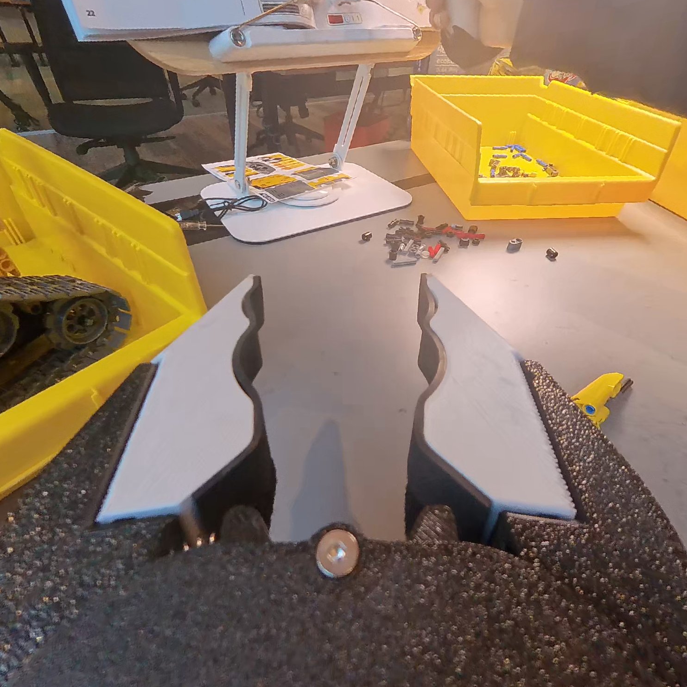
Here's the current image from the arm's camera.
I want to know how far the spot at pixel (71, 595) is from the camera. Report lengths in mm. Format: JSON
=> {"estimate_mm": 54}
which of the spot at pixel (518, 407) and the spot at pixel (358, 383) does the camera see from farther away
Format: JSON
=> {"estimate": "spot at pixel (358, 383)"}
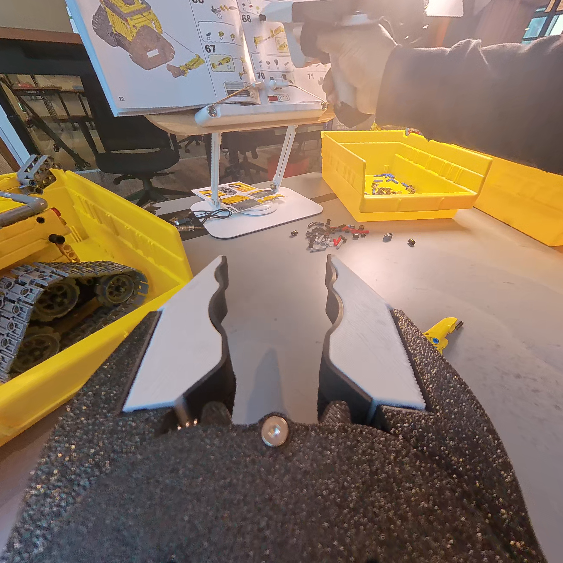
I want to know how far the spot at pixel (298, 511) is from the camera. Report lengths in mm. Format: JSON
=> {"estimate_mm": 41}
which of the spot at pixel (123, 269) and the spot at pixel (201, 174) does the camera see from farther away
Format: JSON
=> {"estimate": "spot at pixel (201, 174)"}
